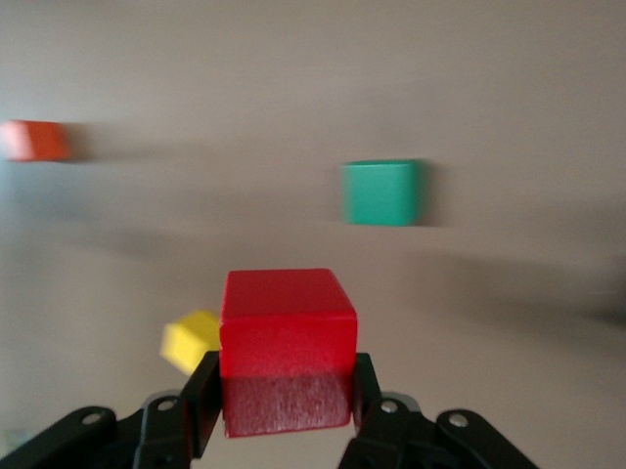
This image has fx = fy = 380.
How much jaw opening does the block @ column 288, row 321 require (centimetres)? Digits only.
4.9
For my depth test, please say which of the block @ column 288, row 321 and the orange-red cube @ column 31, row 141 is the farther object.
orange-red cube
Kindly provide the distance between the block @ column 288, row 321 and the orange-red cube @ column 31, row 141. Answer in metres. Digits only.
0.535
